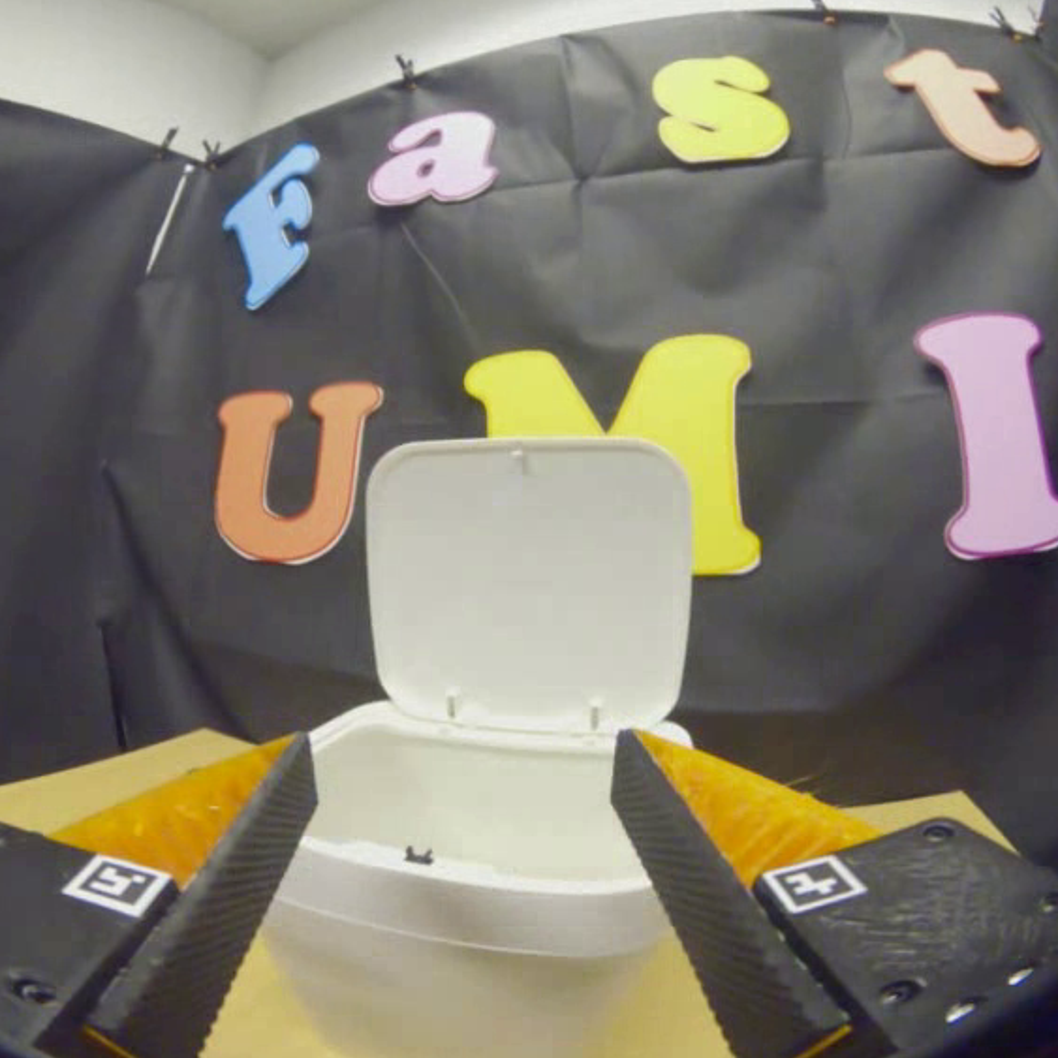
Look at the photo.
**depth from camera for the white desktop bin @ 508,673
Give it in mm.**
331 mm

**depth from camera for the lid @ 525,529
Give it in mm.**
334 mm

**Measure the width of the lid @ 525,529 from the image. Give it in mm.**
187 mm

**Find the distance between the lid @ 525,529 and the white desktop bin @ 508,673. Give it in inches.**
3.8 in

